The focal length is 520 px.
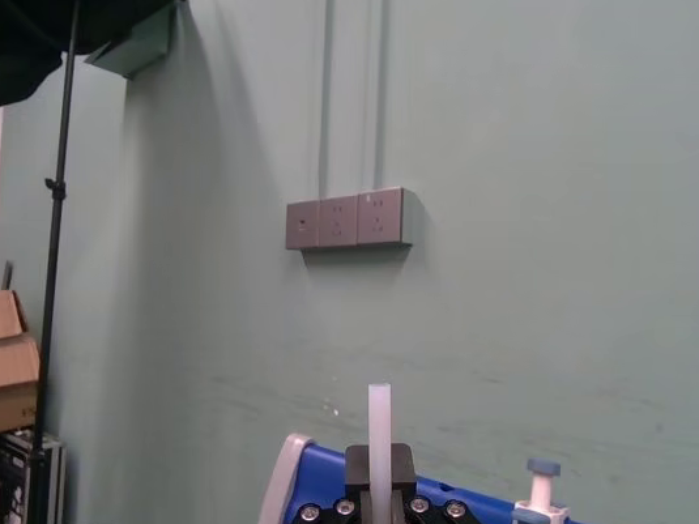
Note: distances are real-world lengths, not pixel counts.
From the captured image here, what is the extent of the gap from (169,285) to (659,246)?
107.4 cm

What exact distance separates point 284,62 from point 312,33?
3.44 inches

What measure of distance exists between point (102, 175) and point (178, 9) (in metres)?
0.55

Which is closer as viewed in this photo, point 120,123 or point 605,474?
point 605,474

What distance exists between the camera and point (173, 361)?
1.25 meters

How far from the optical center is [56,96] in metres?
1.94

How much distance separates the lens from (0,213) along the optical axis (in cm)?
229.1

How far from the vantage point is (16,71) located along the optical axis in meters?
1.11

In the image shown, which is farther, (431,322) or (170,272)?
(170,272)

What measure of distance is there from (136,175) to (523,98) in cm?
111.2

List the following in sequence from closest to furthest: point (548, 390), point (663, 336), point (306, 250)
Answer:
point (663, 336)
point (548, 390)
point (306, 250)

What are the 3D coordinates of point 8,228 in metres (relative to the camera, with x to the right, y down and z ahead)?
(-1.472, -0.147, 2.198)

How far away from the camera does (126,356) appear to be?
4.641 ft

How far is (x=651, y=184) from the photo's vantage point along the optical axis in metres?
0.62

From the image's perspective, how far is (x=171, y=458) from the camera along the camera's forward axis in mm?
1230

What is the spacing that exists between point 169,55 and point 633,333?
50.92 inches

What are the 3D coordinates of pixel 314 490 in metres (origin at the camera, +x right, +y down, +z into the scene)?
(-0.028, 0.179, 0.395)

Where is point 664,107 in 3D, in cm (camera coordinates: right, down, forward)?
(37.5, -18.4, 61.6)

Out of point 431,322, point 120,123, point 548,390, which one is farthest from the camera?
point 120,123

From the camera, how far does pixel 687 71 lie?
1.982ft

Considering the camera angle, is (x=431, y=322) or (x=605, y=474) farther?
(x=431, y=322)

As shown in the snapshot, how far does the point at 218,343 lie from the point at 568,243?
2.530 ft

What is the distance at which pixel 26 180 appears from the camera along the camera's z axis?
2.09 metres
